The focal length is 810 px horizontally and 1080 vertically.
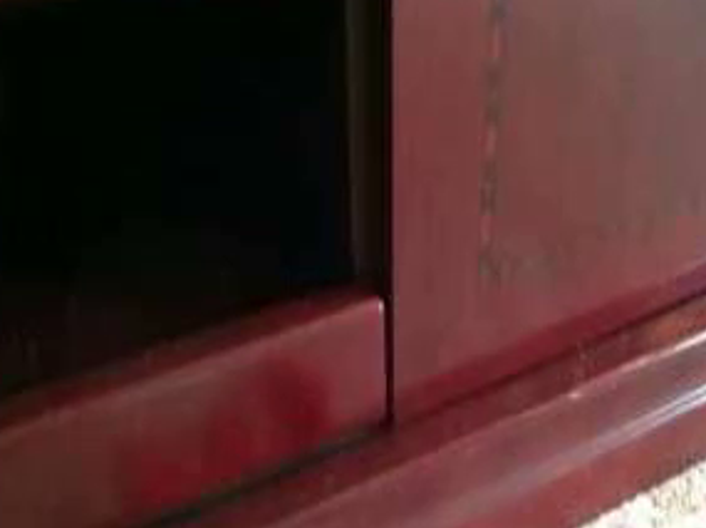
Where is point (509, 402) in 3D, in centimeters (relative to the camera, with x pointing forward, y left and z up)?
(37.7, -7.4, -5.0)

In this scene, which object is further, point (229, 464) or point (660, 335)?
point (660, 335)

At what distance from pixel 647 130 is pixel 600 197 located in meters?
0.032

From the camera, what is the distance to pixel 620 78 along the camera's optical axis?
1.153 ft

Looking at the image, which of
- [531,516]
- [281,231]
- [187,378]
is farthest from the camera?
[531,516]

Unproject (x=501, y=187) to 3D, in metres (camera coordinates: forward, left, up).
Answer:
(0.344, -0.064, 0.024)

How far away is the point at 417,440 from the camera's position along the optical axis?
36.0cm

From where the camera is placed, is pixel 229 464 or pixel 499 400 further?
pixel 499 400

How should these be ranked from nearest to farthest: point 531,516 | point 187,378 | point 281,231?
point 187,378 < point 281,231 < point 531,516

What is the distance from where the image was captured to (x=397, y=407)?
1.184ft

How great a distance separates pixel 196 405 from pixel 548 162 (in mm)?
168

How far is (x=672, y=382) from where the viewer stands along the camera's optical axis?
0.415 meters

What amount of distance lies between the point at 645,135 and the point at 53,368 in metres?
0.267

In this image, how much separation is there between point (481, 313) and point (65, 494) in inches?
7.21

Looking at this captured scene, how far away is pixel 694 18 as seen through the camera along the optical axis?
359 mm

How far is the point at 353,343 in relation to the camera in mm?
339

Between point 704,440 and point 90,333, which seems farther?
point 704,440

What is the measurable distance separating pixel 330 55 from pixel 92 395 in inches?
5.05

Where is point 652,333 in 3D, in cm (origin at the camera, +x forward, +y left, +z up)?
(41.0, -15.7, -2.7)

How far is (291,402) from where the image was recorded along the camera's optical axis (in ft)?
1.097

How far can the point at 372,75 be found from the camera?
0.307 metres

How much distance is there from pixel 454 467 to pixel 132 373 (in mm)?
148

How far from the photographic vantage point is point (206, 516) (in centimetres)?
33.0
